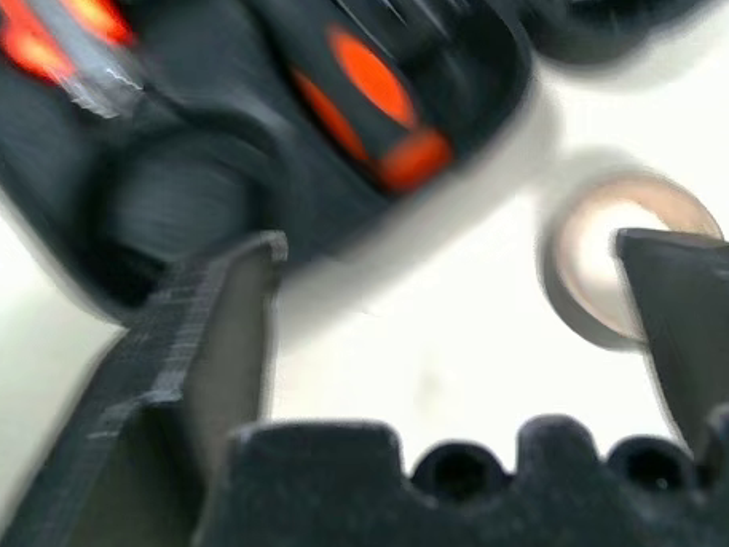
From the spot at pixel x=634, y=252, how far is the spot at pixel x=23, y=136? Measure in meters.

0.153 m

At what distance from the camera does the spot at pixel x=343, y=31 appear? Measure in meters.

0.177 m

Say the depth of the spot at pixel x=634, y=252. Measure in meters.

0.106 m

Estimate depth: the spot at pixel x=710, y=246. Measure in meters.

0.085 m

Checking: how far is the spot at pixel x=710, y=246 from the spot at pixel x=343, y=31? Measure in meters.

0.125 m

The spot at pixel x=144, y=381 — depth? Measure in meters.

0.068 m

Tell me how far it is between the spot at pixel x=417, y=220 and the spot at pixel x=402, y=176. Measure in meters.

0.020 m

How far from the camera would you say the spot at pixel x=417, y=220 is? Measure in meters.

0.184 m

